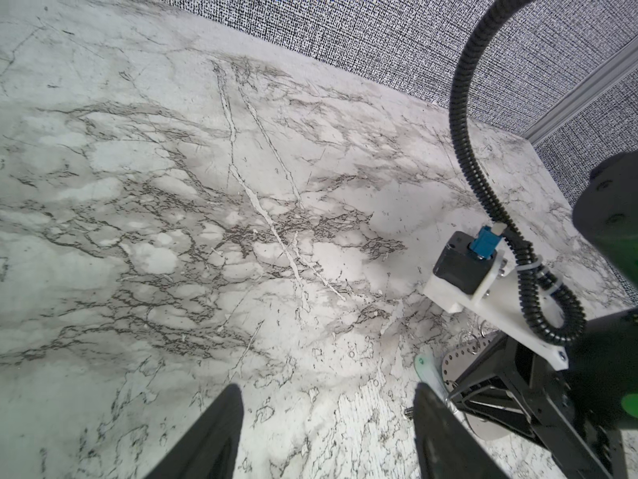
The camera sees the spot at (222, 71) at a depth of 33.4 centimetres.
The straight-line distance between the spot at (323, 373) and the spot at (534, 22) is 68.7 centimetres.
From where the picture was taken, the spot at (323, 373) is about 21.5 centimetres away.
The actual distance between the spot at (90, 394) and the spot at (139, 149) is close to 18.2 centimetres.
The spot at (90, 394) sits 15.8 centimetres from the camera.
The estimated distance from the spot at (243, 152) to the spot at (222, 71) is 12.1 centimetres.
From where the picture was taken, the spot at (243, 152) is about 28.8 centimetres away.
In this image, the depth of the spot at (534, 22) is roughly 49.8 centimetres.
